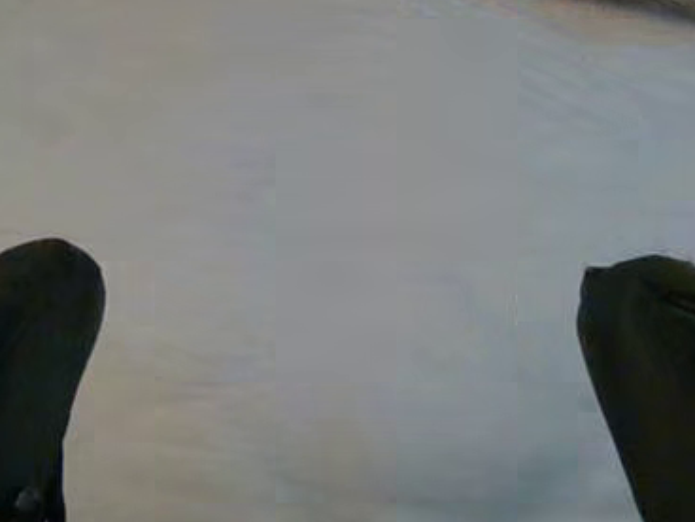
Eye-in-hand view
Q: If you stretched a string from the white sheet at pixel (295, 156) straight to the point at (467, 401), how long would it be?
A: 17.3 cm.
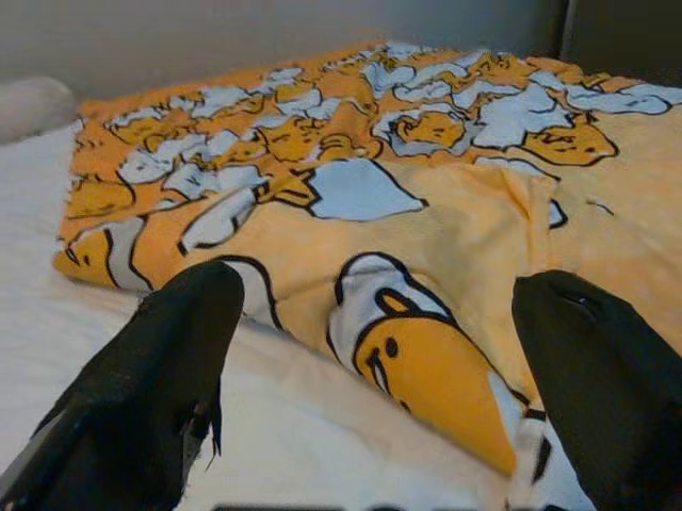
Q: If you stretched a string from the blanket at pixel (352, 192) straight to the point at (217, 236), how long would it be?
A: 12.3 cm.
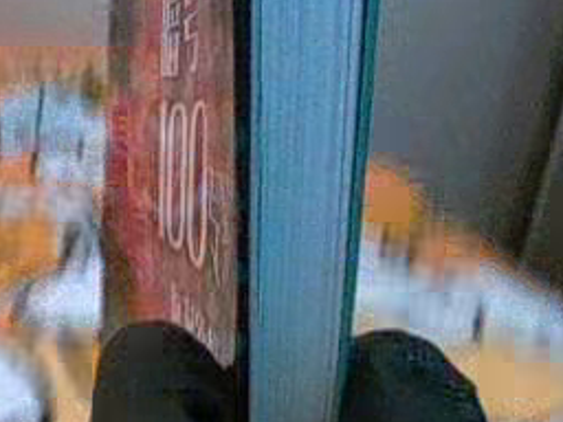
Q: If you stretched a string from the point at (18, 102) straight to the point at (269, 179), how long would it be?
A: 83.0 cm.
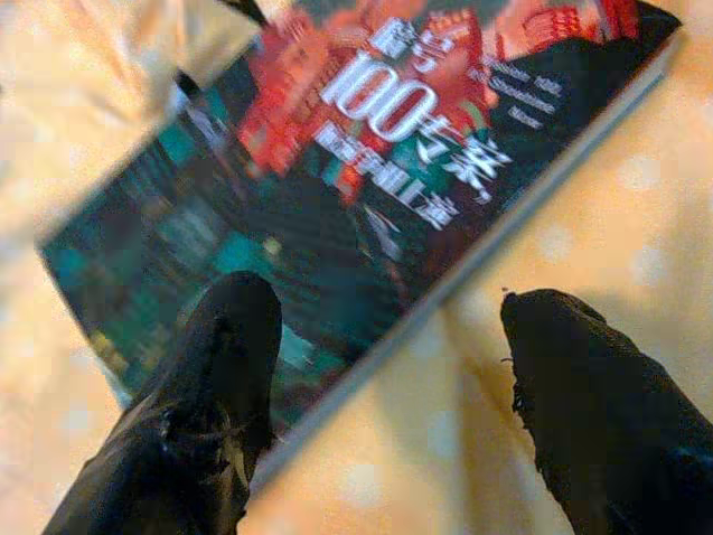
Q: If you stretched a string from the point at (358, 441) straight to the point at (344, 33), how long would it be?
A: 14.1 cm.
